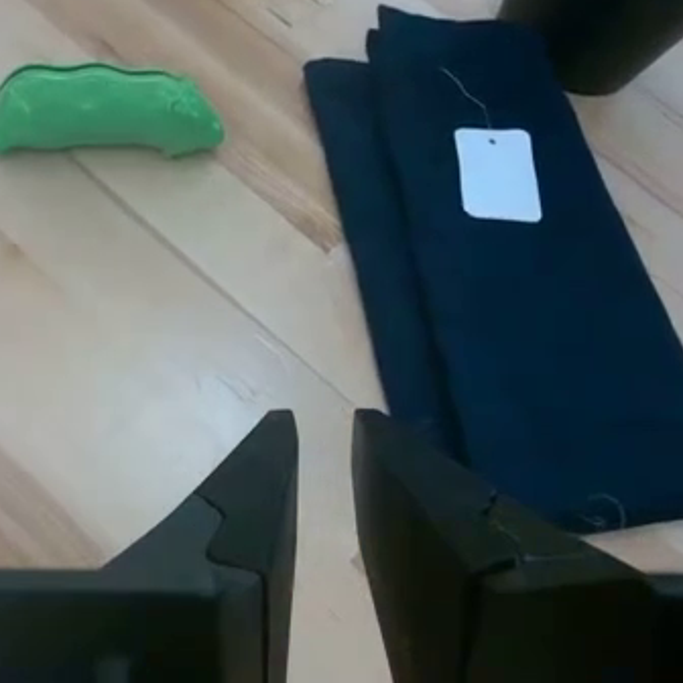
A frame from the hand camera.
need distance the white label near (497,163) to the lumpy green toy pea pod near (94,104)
Somewhere around 17.7 centimeters.
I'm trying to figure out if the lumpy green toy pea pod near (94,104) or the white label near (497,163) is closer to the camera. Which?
That's the lumpy green toy pea pod.
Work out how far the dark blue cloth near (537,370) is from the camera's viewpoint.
Estimated at 25.1 centimeters.
